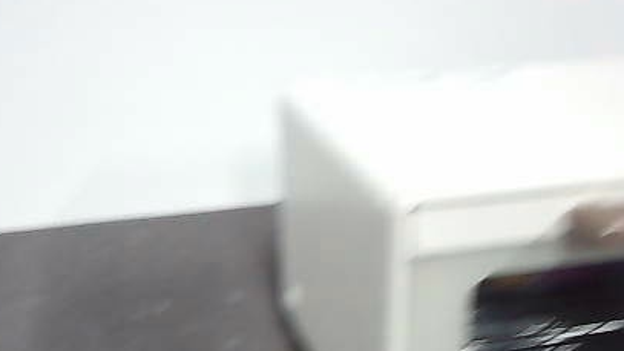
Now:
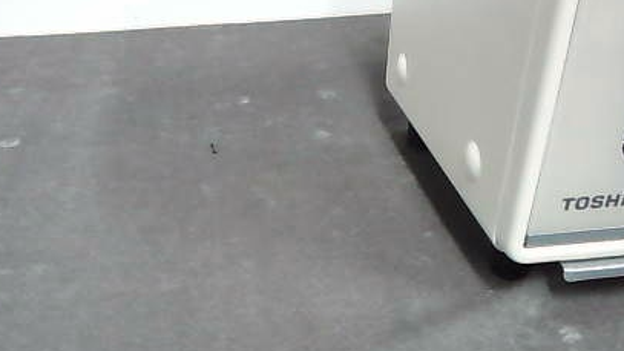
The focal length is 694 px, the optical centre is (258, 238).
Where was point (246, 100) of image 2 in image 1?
[163, 307]
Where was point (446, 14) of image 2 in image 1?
[325, 279]
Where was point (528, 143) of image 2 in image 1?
out of view
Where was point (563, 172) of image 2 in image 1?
out of view
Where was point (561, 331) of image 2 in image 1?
out of view
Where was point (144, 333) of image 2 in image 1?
out of view
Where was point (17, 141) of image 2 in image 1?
out of view
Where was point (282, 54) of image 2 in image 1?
[194, 252]
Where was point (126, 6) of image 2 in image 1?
[51, 207]
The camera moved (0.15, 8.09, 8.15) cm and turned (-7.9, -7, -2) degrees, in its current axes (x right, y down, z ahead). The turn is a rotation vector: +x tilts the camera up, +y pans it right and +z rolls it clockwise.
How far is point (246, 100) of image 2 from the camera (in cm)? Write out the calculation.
In image 1: (163, 307)
Lens distortion: small
With the camera's turn undone = (163, 307) rotated by (7.9, 7, 2) degrees = (248, 209)
Disparity in y = 209 - 100 = 109 px
Pixels from centre = 209 - 238 = -29 px
Depth = (focal length · move down - pixels from centre · move ahead) / disparity = (694 · 8.09 - (-29) · 8.15) / 109 = (5614.46 - (-236.35)) / 109 = 5850.81 / 109 = 53.7 cm
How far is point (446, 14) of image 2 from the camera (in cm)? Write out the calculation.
In image 1: (325, 279)
Lens distortion: small
With the camera's turn undone = (325, 279) rotated by (7.9, 7, 2) degrees = (412, 187)
Disparity in y = 187 - 14 = 173 px
Pixels from centre = 187 - 238 = -51 px
Depth = (focal length · move down - pixels from centre · move ahead) / disparity = (694 · 8.09 - (-51) · 8.15) / 173 = (5614.46 - (-415.65)) / 173 = 6030.11 / 173 = 34.9 cm
